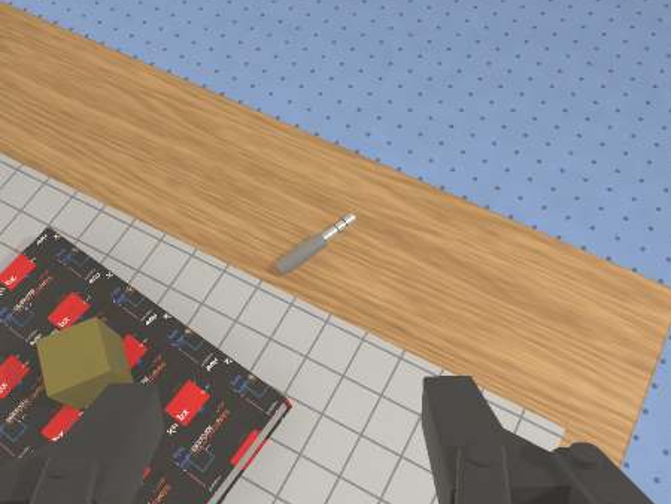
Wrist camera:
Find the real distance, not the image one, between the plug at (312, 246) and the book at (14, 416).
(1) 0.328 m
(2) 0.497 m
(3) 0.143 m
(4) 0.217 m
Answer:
4
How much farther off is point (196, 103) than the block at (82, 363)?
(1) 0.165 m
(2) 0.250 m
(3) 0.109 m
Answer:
1
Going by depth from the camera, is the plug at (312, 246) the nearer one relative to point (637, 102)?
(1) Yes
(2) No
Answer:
1
